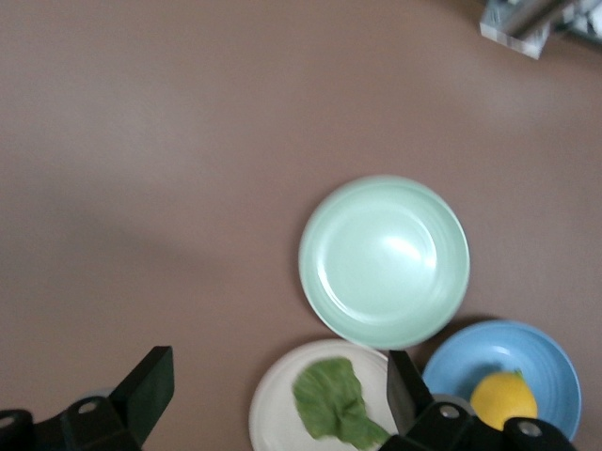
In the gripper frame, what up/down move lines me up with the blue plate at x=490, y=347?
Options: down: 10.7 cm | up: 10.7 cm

down: 10.7 cm

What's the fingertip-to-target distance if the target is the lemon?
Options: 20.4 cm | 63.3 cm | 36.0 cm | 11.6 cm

36.0 cm

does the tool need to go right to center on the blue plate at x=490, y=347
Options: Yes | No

Yes

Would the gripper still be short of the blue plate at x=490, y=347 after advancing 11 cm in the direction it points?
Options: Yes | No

Yes

